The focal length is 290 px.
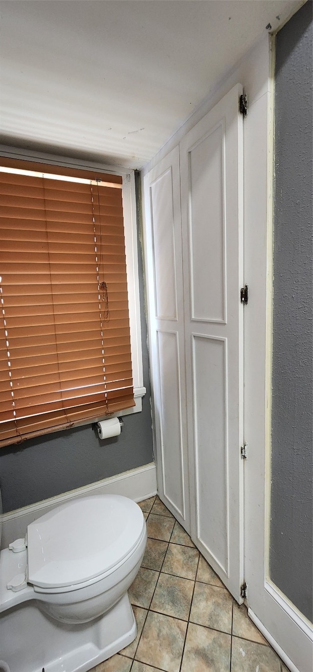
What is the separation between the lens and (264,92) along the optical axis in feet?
2.82

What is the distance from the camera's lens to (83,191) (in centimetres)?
153

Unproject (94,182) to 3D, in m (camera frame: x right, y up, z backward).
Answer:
(-0.33, 0.83, -1.56)

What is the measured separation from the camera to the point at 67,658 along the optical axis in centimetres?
106

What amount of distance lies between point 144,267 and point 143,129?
695 millimetres

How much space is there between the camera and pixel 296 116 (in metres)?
0.79

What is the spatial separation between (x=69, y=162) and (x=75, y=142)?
0.14 m

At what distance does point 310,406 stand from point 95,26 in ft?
3.99

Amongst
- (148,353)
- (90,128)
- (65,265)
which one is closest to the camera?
(90,128)

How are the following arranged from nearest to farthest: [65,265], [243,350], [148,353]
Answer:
1. [243,350]
2. [65,265]
3. [148,353]

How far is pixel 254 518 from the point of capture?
1.09m

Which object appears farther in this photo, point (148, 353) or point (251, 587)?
point (148, 353)

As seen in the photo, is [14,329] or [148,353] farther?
[148,353]

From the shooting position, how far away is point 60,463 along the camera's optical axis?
1.62m

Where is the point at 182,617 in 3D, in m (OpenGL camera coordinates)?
(0.11, -1.16, -1.20)

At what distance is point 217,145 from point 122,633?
187 cm

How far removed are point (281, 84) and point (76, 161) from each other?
106 centimetres

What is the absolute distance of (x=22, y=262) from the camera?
4.63ft

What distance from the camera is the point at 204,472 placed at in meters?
1.35

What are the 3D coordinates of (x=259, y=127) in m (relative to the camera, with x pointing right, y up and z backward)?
(0.32, 0.64, -0.89)

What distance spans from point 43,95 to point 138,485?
6.69ft

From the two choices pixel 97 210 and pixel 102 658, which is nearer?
pixel 102 658

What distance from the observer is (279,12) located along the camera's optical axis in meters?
0.78
